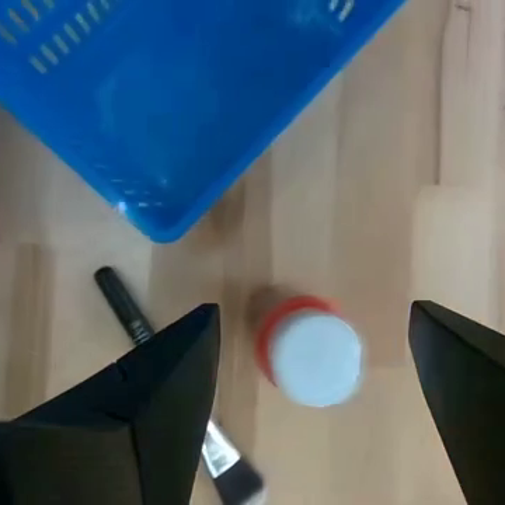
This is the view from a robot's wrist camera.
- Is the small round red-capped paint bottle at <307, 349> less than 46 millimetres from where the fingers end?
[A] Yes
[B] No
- A
